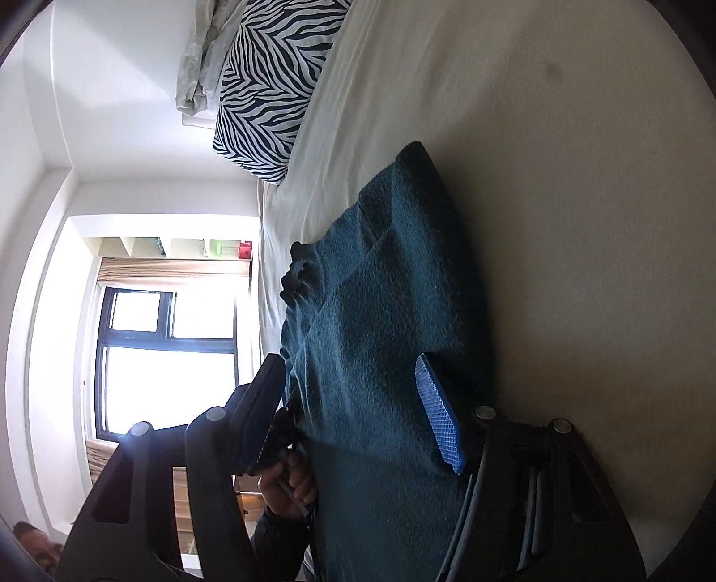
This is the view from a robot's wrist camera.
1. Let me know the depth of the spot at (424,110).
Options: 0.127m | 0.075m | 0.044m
0.127m
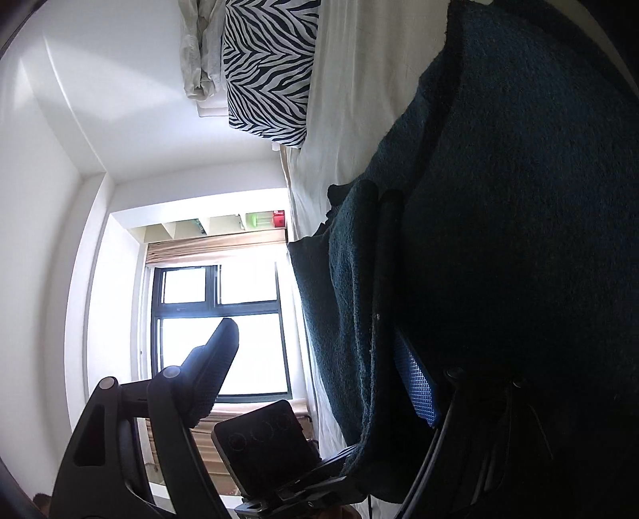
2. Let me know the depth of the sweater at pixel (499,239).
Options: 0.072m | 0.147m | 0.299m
0.072m
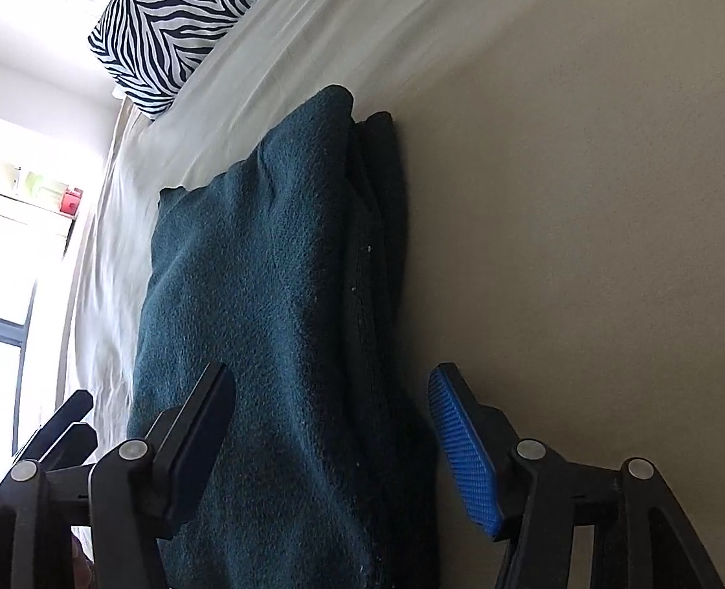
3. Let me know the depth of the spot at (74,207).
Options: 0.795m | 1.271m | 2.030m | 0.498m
2.030m
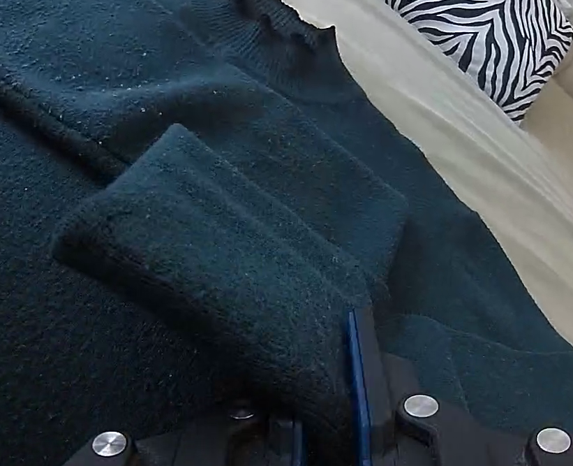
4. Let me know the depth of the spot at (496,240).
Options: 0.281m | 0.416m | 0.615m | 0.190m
0.281m
